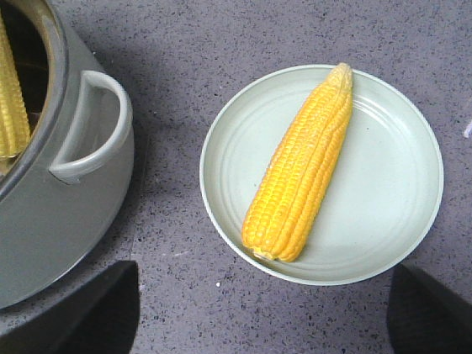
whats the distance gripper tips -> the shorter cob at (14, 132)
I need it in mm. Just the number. 265
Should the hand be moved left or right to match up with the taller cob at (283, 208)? right
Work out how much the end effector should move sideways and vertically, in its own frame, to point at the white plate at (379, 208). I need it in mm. right by 94; down by 68
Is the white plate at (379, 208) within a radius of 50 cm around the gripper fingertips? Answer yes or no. Yes
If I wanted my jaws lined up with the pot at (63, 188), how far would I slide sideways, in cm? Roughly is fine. left by 13
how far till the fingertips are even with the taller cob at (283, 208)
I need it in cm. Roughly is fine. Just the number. 18
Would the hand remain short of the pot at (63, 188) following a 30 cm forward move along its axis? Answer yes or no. No
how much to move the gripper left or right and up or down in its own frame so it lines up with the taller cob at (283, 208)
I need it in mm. right by 13; down by 51
